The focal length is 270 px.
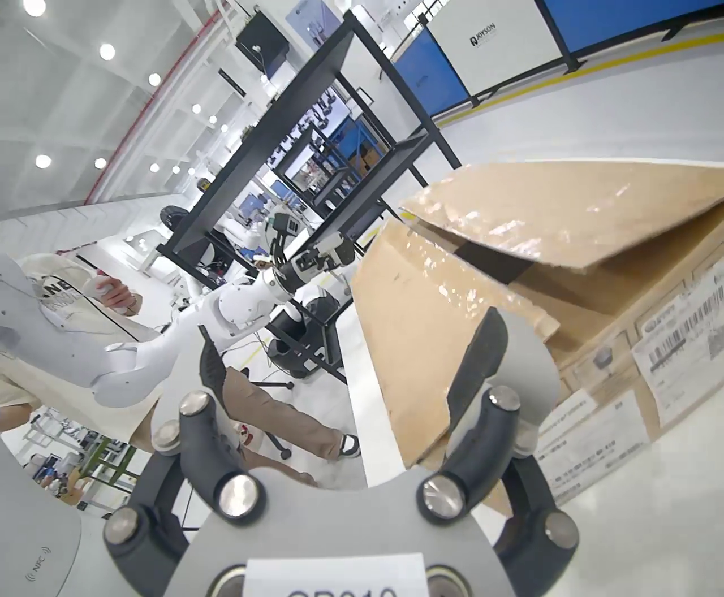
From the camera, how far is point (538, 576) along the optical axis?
5.3 cm

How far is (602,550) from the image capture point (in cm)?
17.0

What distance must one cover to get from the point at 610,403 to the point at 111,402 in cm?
76.2

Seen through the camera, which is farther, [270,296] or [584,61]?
[584,61]

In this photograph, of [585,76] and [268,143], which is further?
[585,76]

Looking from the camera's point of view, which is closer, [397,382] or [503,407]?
[503,407]

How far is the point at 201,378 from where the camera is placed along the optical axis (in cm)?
8.7

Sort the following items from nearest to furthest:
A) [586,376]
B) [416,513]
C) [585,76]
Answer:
[416,513] < [586,376] < [585,76]

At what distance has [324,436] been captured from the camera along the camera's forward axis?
1117mm

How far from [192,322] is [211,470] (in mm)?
553

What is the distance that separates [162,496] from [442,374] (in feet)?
0.53

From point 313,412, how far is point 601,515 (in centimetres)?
144.8

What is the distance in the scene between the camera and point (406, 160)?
0.76 metres

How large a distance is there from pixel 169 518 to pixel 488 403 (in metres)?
0.09

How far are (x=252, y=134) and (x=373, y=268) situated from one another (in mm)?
541

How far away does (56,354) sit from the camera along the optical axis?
0.47 m

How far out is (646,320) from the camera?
0.432 ft

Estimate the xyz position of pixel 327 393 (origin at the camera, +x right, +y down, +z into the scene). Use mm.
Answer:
(-134, 566, 1526)

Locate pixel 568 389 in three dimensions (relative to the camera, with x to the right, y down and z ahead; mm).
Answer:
(123, 55, 148)

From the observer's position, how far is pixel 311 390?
1.65 meters

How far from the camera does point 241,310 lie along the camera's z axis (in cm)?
53.7

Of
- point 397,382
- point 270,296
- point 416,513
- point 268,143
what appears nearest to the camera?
point 416,513

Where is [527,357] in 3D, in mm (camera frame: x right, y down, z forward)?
(50, 19, 76)
